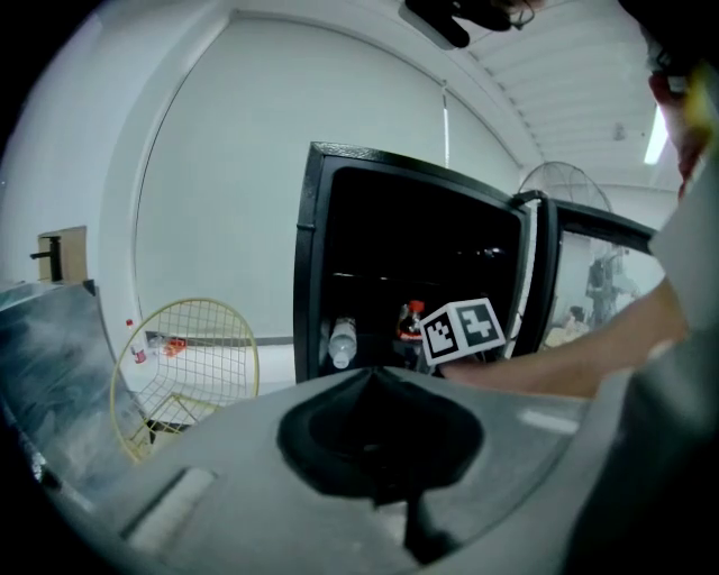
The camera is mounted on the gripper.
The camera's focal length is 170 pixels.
So how far away from us is the surface at <431, 169> in this picture?
=> 19.3 cm.
How distant is the surface at <314, 256> from the surface at <452, 372>?
=> 22.2 cm.
For the log: distance between the surface at <235, 251> and the surface at <336, 334>?
=> 60.9 cm.
Tell me how far into the scene the surface at <452, 372> sits, measured from the camera.
=> 18.5 cm.
What's the z-distance of the surface at <235, 251> from the camera?
=> 61.1 cm.
How far away from the viewer does the surface at <314, 256> sit?
=> 19.3 cm.
